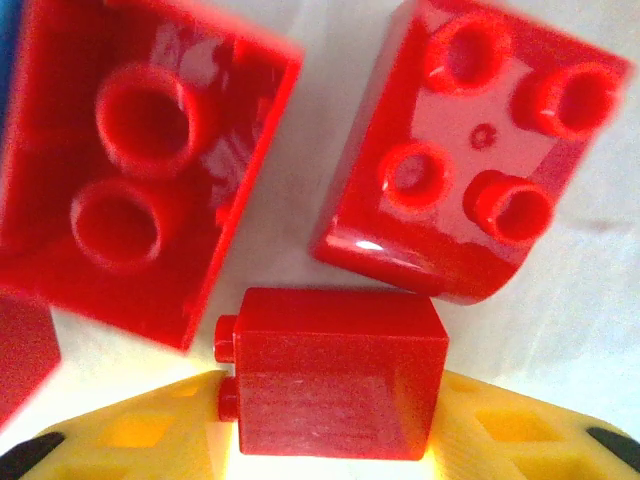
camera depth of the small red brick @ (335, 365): 3 inches
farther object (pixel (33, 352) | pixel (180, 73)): Pixel (33, 352)
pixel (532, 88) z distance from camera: 2 inches
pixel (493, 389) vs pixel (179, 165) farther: Pixel (493, 389)
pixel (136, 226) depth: 2 inches
